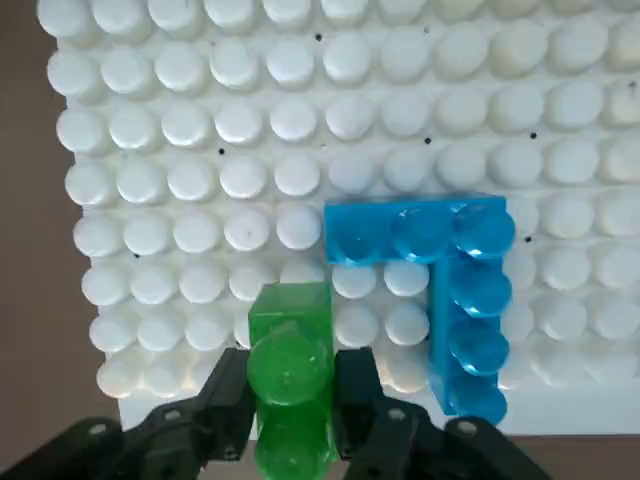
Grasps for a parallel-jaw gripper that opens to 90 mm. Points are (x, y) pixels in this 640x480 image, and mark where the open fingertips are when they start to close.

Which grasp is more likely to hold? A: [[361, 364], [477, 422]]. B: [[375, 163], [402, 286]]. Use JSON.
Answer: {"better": "B", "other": "off_balance"}

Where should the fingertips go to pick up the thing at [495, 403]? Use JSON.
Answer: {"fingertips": [[395, 297], [521, 351]]}

